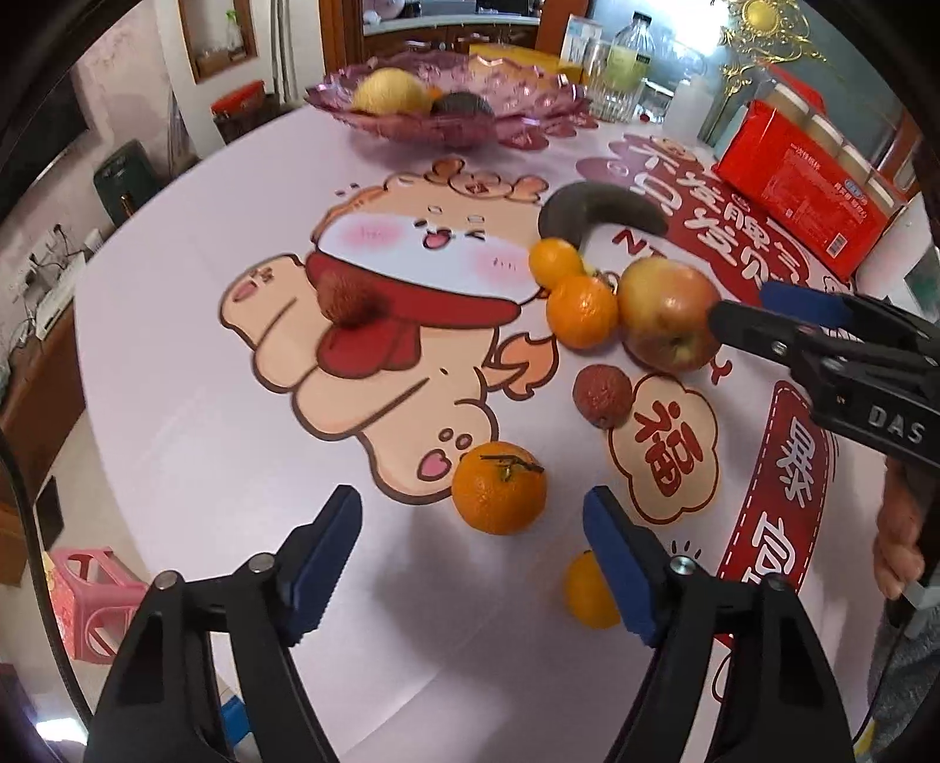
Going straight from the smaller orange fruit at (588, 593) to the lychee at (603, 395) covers 9.1 centimetres.
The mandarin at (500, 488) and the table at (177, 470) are 17.8 centimetres apart.
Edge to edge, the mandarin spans 3.9 centimetres.
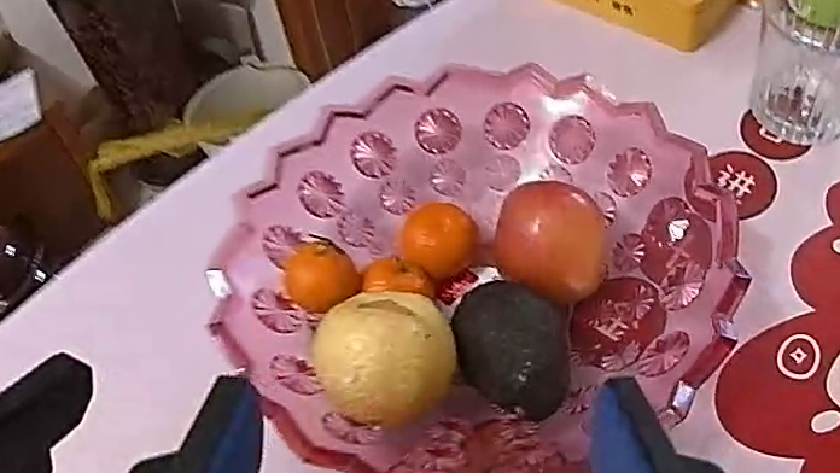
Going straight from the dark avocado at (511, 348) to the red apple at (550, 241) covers 6.6 centimetres.
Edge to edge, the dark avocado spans 6.6 centimetres.
